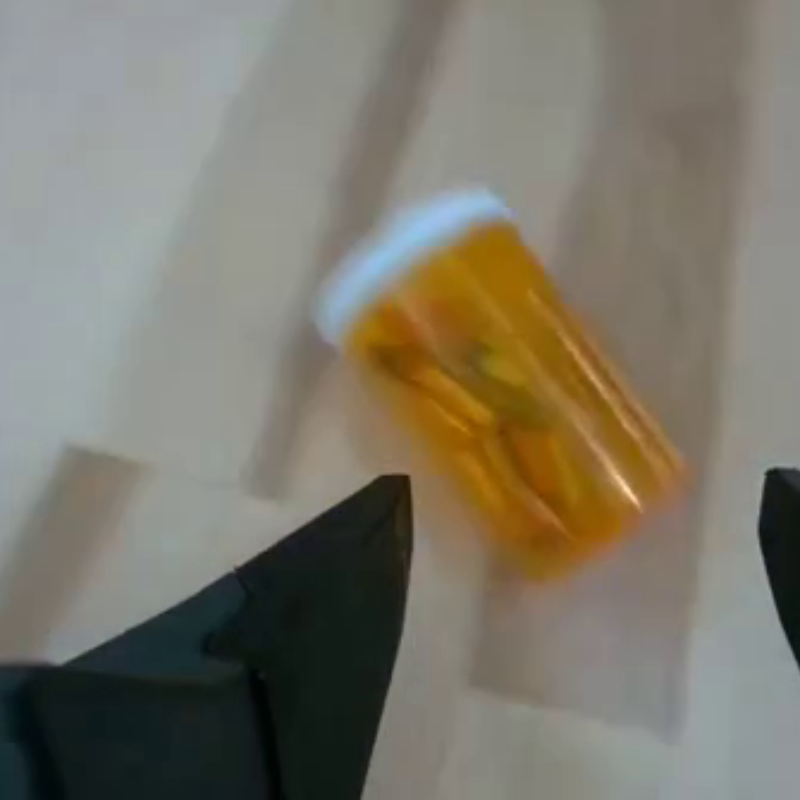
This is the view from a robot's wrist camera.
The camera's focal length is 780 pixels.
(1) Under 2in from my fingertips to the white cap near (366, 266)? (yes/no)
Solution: no
